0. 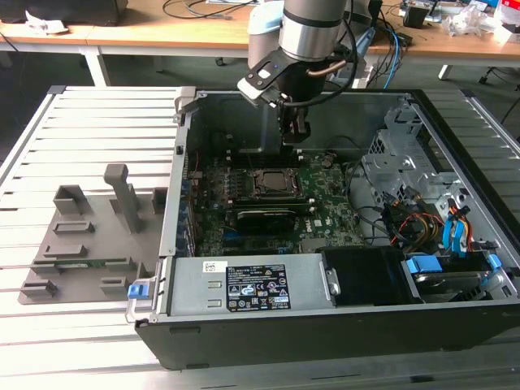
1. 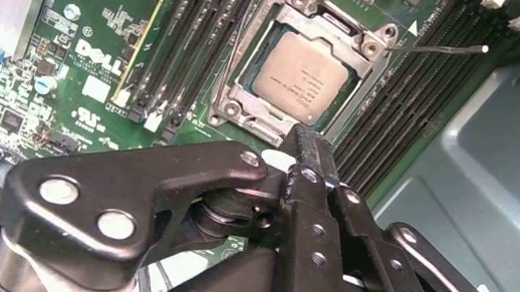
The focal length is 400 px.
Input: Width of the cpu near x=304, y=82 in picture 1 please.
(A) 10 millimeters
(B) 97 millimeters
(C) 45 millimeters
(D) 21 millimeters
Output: C
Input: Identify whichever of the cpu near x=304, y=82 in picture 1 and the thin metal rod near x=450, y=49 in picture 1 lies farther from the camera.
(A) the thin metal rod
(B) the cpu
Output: B
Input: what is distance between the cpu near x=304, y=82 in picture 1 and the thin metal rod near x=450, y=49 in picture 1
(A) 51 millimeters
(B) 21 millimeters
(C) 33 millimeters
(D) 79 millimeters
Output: D
